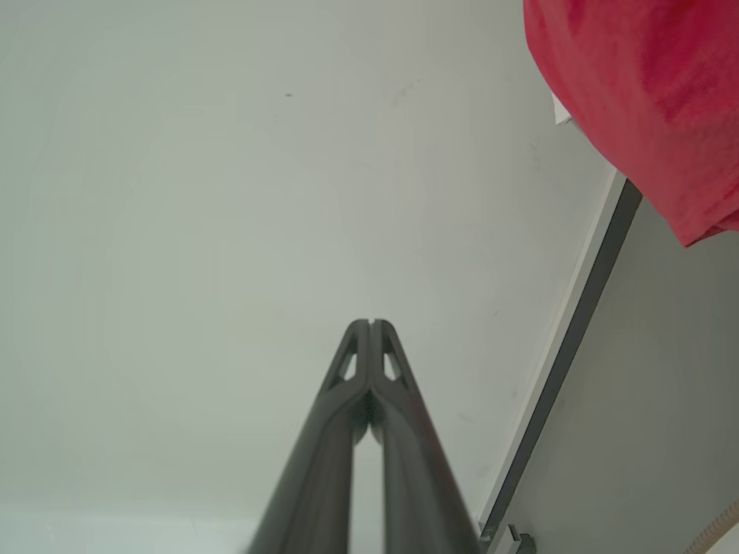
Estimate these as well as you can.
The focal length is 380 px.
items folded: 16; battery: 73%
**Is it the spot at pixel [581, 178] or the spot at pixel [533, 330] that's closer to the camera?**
The spot at pixel [581, 178].

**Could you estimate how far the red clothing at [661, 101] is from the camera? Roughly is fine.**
7 inches.

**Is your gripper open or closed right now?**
Closed

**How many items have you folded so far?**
16 items

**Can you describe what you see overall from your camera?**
I'm looking at a plain, pale surface with a few faint marks, bordered on the right by a light edge and a dark strip. A piece of bright red fabric covers the upper right corner, with a grey area below it. My grey gripper fingers reach in from the bottom of the view.

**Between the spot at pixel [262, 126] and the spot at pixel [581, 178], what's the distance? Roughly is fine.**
20 inches.

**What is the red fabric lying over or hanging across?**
The edge of the pale surface

